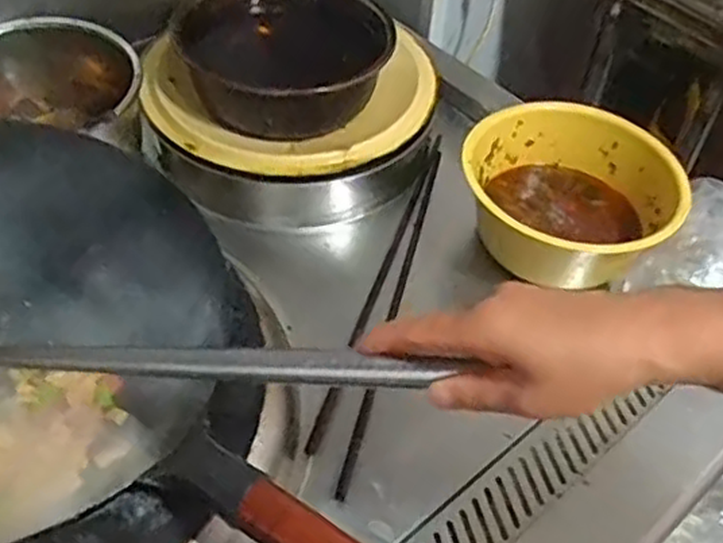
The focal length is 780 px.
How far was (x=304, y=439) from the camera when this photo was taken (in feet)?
2.035

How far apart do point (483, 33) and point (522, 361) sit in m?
0.730

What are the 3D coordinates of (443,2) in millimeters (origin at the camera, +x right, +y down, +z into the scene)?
(100, -330, 959)

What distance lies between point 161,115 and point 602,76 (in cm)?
60.4

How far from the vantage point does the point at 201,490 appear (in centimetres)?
46.9

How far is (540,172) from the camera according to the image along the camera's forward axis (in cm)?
80.6

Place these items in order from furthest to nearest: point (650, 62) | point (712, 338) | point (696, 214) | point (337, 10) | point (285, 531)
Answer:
point (650, 62), point (337, 10), point (696, 214), point (285, 531), point (712, 338)

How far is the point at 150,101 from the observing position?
2.606 feet

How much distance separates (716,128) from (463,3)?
33.8 centimetres

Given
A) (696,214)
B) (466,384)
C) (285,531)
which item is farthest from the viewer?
(696,214)

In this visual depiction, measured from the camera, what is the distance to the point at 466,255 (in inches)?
30.77

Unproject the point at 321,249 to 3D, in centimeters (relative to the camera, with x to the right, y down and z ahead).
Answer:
(-4.3, -2.4, 84.6)

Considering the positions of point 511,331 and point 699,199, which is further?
point 699,199

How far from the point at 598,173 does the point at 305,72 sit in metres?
0.333

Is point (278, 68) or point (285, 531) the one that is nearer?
point (285, 531)

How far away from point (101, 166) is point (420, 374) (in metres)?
0.335

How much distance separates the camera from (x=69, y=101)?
0.858m

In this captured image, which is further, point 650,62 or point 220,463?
point 650,62

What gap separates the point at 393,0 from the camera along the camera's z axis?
1016mm

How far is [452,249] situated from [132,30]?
0.478 metres

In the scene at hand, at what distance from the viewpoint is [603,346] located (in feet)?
1.099

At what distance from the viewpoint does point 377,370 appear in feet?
1.291

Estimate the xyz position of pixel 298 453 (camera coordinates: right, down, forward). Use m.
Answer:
(-0.050, 0.144, 0.618)
